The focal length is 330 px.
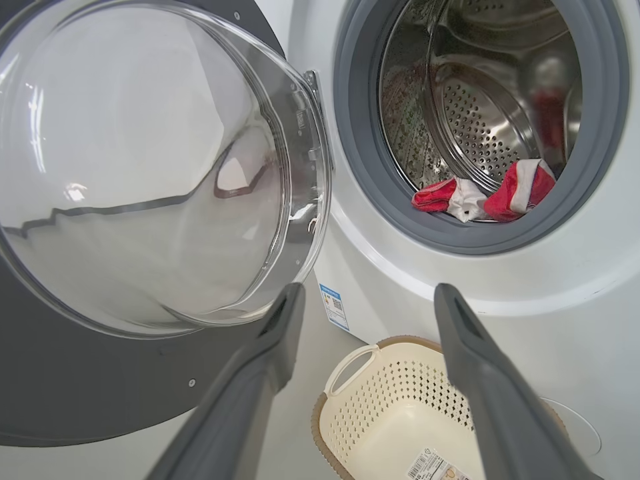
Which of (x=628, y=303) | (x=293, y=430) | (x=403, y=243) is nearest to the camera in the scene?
(x=628, y=303)

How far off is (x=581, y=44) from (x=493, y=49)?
0.444 meters

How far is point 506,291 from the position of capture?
388 millimetres

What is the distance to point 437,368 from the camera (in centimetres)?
50.7

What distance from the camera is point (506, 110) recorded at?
64.3 centimetres

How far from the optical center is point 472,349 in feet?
0.233

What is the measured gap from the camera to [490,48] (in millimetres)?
613

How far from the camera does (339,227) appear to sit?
22.59 inches

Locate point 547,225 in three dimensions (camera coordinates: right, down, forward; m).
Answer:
(0.238, -0.017, 0.316)

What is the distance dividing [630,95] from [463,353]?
29.8 centimetres

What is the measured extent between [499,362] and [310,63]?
1.657 ft

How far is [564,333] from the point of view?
33.0 cm

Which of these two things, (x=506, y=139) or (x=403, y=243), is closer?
(x=403, y=243)

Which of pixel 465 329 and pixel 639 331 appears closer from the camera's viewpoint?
pixel 465 329

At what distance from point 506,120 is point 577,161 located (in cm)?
44.4

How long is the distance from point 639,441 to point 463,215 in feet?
1.172

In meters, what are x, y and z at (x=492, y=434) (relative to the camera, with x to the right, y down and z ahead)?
(0.033, 0.038, 0.056)

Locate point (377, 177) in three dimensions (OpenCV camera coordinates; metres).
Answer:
(0.090, -0.098, 0.508)

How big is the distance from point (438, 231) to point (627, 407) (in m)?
0.299

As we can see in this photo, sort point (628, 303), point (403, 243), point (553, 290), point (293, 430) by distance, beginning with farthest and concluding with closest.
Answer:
point (293, 430) > point (403, 243) > point (553, 290) > point (628, 303)

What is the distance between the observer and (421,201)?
0.491 meters

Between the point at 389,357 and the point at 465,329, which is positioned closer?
the point at 465,329

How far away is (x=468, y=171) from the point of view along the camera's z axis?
2.482ft
